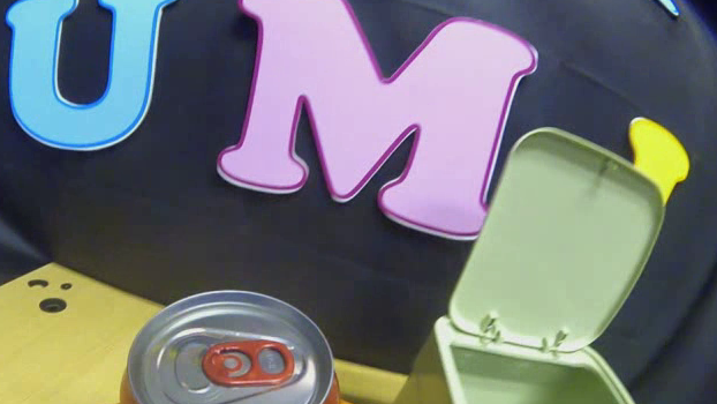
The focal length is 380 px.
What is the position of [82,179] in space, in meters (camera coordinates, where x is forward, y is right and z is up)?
(0.463, -0.424, 0.054)

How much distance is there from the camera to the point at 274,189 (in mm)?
460

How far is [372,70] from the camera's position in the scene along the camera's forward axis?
16.01 inches

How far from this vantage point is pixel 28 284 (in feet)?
1.66

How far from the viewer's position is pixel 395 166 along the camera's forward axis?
446mm

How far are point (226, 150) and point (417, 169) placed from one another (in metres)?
0.24

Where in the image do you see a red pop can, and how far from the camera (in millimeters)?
(232, 397), 72 millimeters

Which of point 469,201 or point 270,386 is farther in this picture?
point 469,201

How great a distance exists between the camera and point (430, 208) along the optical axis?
46.1cm

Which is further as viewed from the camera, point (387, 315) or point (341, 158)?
point (387, 315)

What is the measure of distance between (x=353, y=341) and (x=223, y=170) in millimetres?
373

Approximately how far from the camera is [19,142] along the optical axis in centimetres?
41.8

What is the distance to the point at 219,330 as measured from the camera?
0.09 m

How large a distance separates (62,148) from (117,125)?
11.8 centimetres

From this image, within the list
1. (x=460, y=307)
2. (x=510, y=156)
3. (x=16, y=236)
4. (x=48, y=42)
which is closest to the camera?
(x=510, y=156)

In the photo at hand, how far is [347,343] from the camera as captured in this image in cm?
58.1

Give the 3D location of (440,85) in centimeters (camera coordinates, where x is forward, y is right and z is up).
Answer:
(41.0, 10.6, 15.1)

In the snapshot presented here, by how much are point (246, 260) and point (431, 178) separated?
0.29 metres
